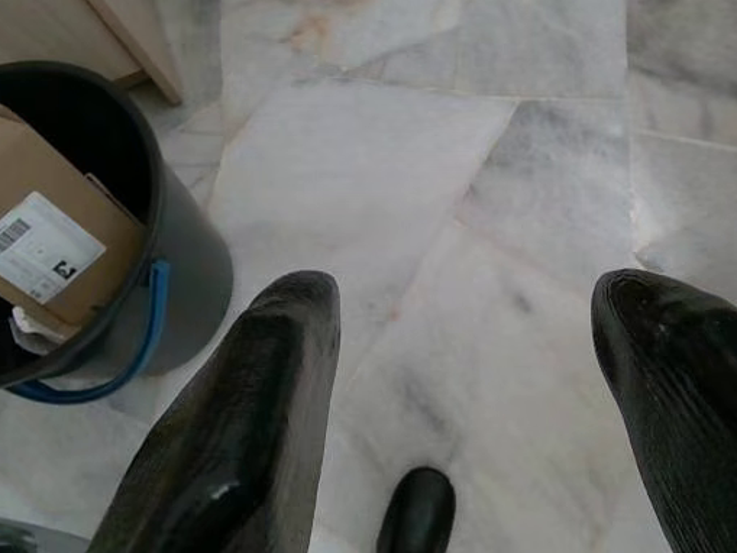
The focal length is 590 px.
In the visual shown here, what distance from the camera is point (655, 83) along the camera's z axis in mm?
721

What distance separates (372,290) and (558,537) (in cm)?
33.1

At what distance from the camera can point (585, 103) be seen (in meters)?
0.724

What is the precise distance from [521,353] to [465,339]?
0.065 meters

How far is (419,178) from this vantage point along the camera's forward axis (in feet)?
2.374

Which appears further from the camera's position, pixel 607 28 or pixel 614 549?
pixel 607 28

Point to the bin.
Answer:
(186, 267)

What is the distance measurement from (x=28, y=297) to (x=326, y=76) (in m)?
0.440

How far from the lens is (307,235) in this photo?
0.725 metres

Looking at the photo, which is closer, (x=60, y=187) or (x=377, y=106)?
(x=60, y=187)

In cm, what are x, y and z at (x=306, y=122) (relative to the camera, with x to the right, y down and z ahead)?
(-8.2, -20.0, 75.8)

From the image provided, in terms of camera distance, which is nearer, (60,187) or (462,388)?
(60,187)

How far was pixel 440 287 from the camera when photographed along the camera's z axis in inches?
27.26

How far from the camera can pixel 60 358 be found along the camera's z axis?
47.7cm

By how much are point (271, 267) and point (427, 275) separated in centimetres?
19.0

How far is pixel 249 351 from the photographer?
67 mm

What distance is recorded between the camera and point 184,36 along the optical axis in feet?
2.627

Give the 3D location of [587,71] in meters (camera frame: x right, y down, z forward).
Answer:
(0.277, -0.261, 0.732)
